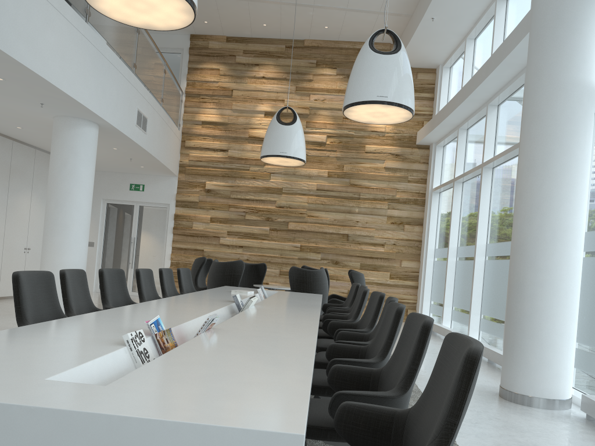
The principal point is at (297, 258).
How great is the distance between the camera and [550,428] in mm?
4252

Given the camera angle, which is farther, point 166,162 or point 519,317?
point 166,162

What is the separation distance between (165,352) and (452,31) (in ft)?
33.0

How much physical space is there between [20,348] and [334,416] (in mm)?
1363

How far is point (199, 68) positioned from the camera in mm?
12968

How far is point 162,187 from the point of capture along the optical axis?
42.7 feet

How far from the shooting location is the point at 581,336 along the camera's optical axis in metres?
5.56

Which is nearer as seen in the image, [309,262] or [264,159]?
[264,159]

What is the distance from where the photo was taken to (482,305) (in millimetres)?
8843

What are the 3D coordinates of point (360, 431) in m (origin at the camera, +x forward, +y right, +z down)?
(2.07, 0.25, 0.70)

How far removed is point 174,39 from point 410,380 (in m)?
12.8

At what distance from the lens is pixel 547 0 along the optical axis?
5098mm

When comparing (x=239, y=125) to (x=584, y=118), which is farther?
(x=239, y=125)

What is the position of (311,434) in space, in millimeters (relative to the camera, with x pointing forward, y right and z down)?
(2406, 66, 822)

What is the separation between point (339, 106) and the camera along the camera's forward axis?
1259 cm

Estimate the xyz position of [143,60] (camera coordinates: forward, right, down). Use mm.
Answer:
(9432, -2824, -3626)

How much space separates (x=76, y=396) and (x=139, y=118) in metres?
8.66

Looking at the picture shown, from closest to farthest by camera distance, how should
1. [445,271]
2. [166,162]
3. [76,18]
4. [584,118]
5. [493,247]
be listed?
[584,118], [76,18], [493,247], [445,271], [166,162]

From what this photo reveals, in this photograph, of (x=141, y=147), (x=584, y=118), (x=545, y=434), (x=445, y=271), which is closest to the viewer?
(x=545, y=434)

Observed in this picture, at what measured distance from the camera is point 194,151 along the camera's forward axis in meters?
12.9

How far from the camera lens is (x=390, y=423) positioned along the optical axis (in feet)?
6.71

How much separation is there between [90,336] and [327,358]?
1770 mm

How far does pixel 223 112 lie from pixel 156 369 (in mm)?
11745
